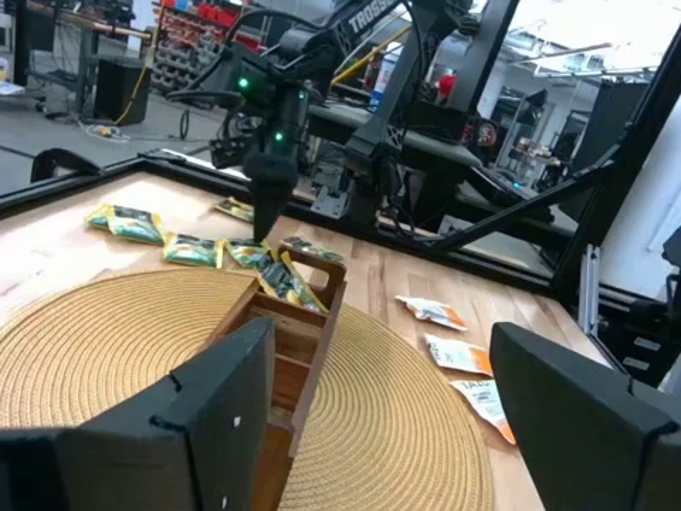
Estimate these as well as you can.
How far does the camera sit from the spot at 664,200 in meters?
2.53
How far does the camera sit from the spot at 141,260 in meters?
0.45
How far does the camera sit from the spot at 9,119 in meters?
3.07
How far does the camera sit from the spot at 600,46 in meters?
3.46
How far does the camera sit from the spot at 321,192 in meters?
0.74
How far does the camera sit from the spot at 85,88 in meters?
3.36
Not the pixel distance, the real one: how far is the spot at 600,46 from the spot at 85,88 in meters?
3.86
From the camera, how far is the spot at 27,450 in meters?
0.04
